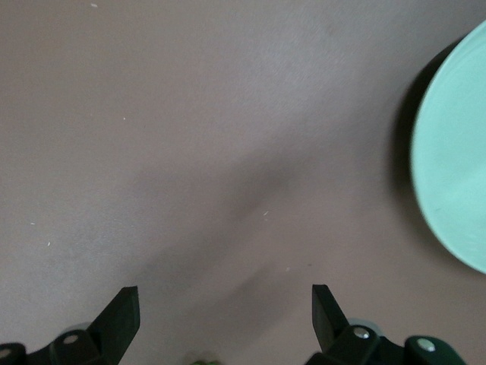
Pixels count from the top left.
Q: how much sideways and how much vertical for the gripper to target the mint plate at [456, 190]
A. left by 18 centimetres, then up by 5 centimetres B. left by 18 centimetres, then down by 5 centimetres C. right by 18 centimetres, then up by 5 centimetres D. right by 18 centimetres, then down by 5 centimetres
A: C. right by 18 centimetres, then up by 5 centimetres
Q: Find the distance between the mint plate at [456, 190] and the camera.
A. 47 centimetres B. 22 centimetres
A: B. 22 centimetres
